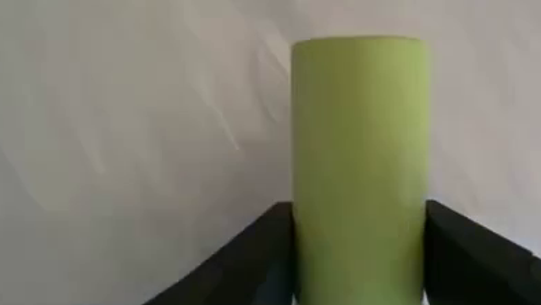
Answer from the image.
Input: Find which of the point at (316, 301) and the point at (80, 74) lies farther from the camera.
Output: The point at (80, 74).
Input: How far from the camera would you say the yellow-green cylinder near (359, 184) is?
Output: Estimated at 87 mm.
Input: distance camera the point at (430, 216)
Output: 93 mm from the camera.
Input: What distance is the point at (372, 135) from the camera at?
Output: 86 mm or so.
Input: How far is the point at (316, 301) from the yellow-green cylinder near (359, 184)?
Output: approx 26 mm
Input: what is distance of the point at (260, 139) to the camera
Output: 131 mm from the camera.
